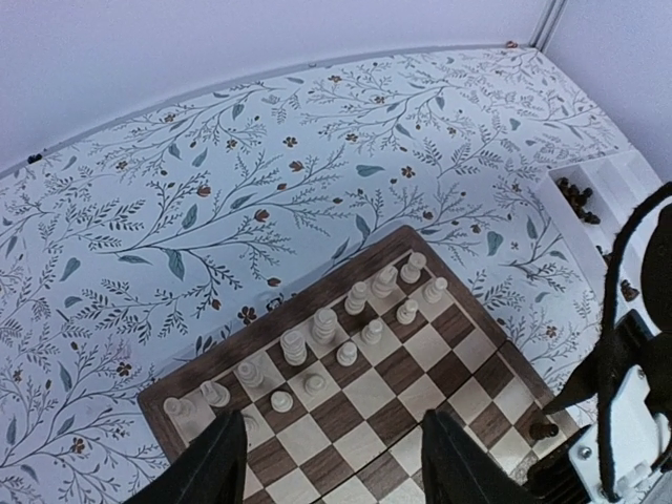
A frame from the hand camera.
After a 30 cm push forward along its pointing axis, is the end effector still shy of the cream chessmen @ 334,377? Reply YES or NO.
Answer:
NO
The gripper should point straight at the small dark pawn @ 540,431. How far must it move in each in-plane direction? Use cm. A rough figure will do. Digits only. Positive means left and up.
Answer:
(-17, -16)
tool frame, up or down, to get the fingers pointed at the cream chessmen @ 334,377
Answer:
down
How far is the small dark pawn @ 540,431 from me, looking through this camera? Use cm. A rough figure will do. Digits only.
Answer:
24
